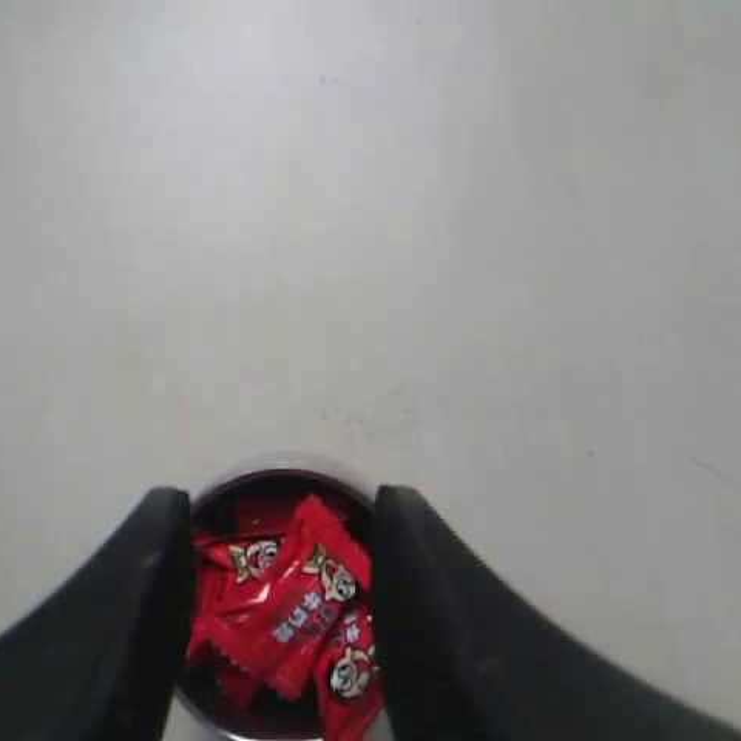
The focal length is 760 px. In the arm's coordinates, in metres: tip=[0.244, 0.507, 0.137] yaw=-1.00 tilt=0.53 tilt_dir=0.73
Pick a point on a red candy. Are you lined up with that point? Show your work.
Red candy: pixel (345, 672)
Where the gripper would land: (302, 512)
Error right in the picture ≈ 0.011 m
Error up in the picture ≈ -0.035 m
Picture right, in the arm's axes = (cos(yaw), sin(yaw)) = (cos(-1.00), sin(-1.00)) = (0.540, -0.841)
Picture up, in the arm's axes = (-sin(yaw), cos(yaw)) = (0.841, 0.540)
Move = error right · picture right + error up · picture up = 0.011 · (0.540, -0.841) + (-0.035) · (0.841, 0.540) = (-0.023, -0.028) m
Goal = tip + move = (0.244, 0.507) + (-0.023, -0.028) = (0.221, 0.479) m
Distance to move = √((-0.023)² + (-0.028)²) = 0.036 m
Lined up (within 0.02 m)? 0.036 ≥ 0.02, so no
